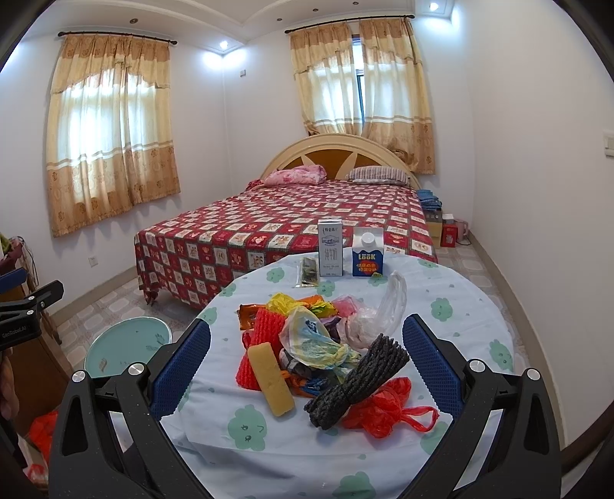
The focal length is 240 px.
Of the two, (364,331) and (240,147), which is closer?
(364,331)

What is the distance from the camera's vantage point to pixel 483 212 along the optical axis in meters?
1.82

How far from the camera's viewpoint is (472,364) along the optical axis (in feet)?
0.20

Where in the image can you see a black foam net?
(360, 378)

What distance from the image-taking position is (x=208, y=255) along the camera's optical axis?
3.324 feet

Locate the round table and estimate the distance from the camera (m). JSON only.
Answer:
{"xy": [460, 315], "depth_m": 0.356}

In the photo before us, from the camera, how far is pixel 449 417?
18.6 centimetres

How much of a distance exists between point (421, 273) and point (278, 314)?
0.38 metres

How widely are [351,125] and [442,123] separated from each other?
1.05 m

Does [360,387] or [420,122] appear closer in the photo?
[360,387]

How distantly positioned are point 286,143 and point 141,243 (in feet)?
7.01

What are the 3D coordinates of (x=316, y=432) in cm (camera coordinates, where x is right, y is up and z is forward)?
(1.4, -19.7, 20.4)

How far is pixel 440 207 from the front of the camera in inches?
79.68

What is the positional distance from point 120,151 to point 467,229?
12.182ft

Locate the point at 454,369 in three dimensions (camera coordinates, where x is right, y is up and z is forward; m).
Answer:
(0.053, -0.041, 0.063)

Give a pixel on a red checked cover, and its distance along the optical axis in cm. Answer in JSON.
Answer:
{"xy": [288, 227], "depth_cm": 93.9}

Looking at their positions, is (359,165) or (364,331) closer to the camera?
(364,331)

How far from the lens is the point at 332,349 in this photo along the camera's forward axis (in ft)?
0.85

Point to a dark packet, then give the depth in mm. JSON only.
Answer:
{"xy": [307, 271], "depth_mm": 556}

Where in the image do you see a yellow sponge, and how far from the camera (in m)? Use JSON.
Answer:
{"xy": [270, 378], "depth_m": 0.242}

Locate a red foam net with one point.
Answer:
(268,327)

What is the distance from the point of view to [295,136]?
2686mm

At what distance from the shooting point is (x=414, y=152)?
2.18 m
